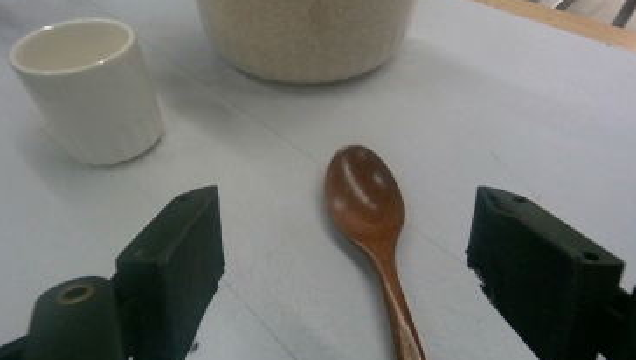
> Compute the norm of the vector from the wooden spoon located at (371, 210) to the point at (622, 90).
0.25 metres.
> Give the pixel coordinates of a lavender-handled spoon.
This image doesn't seem to have a lavender-handled spoon in it.
